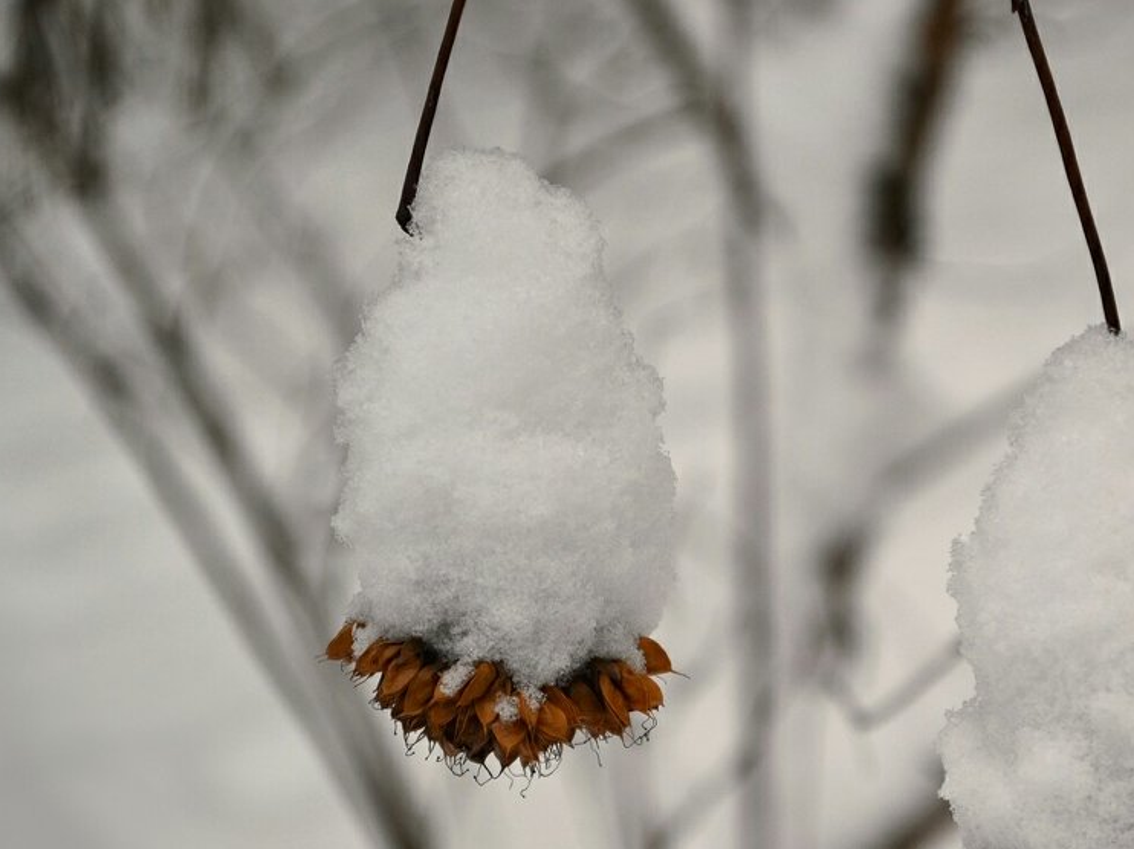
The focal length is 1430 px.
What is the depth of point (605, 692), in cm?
18.6
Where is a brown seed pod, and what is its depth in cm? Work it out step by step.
Location: (494, 687)
Opposite edges: (324, 654), (654, 709)
Size in the image = √((654 − 324)² + (709 − 654)²) = 335 px
Real size ≈ 4.3 cm
Depth = focal length × real size / size in the image = 1430 × 4.3 / 335 = 18.4 cm
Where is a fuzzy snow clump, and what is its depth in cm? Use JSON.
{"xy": [1105, 640], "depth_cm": 16.6}
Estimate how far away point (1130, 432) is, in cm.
16.7
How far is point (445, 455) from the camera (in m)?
0.18
